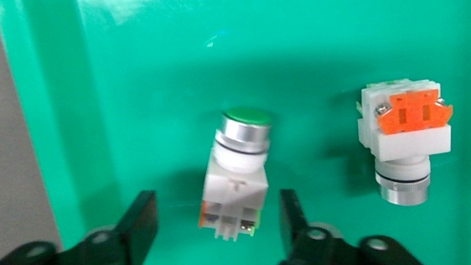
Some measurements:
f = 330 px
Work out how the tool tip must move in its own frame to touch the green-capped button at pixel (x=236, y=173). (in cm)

right by 0.9, up by 2.5 and back by 0.2

